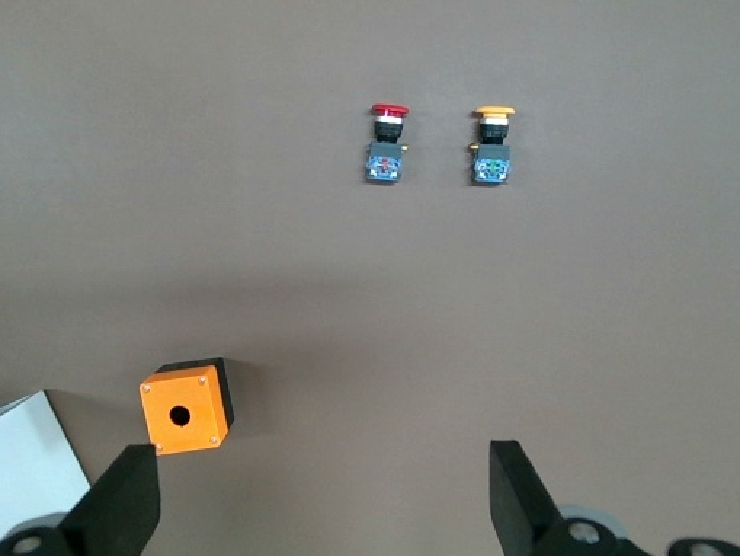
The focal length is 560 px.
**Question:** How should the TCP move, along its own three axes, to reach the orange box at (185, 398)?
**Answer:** 6.5 inches left, 5.5 inches down, 15.5 inches forward

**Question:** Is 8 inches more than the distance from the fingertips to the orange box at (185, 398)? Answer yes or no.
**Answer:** no

